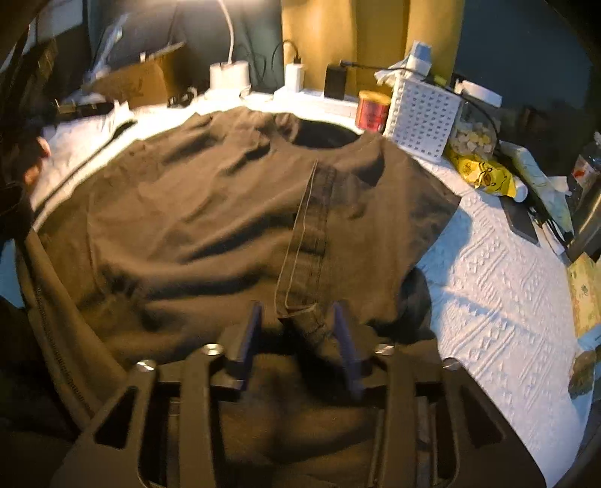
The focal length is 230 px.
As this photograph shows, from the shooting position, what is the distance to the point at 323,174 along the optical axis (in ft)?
0.712

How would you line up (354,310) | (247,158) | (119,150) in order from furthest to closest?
(119,150) → (247,158) → (354,310)

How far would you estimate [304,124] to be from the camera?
277 millimetres

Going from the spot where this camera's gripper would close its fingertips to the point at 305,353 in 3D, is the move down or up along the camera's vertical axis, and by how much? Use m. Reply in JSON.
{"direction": "down", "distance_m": 0.029}

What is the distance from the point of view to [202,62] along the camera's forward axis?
41.0 cm

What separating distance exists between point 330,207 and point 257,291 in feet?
0.329

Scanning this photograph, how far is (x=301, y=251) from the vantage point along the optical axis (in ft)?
0.568

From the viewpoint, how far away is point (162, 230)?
0.186m

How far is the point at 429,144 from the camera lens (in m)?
0.273

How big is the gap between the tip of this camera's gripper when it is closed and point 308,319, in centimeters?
0.8

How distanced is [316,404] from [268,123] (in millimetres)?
306

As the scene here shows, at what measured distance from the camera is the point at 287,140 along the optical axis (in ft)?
0.934

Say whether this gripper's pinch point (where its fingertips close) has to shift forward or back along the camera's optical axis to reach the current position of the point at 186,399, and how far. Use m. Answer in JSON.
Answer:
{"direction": "back", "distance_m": 0.080}

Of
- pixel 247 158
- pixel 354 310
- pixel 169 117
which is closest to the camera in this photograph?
pixel 354 310

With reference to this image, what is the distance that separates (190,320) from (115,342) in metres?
0.065

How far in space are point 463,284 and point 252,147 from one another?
0.274 metres

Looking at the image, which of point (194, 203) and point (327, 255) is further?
point (194, 203)

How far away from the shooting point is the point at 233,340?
8.1cm

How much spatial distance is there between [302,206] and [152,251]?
0.455 ft

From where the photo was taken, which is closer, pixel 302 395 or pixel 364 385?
pixel 364 385

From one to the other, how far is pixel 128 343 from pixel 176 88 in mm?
610

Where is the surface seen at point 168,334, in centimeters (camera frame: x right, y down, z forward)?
(-8.6, 6.0, 12.8)

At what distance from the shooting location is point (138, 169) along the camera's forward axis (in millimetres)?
234

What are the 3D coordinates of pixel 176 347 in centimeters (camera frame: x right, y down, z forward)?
(-7.8, 6.7, 12.3)

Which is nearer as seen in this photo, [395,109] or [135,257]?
[135,257]

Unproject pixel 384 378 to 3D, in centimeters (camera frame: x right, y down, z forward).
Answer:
(2.9, 4.4, 6.3)

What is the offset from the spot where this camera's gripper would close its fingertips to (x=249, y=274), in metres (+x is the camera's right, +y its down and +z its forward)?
(-0.036, -0.015, 0.033)
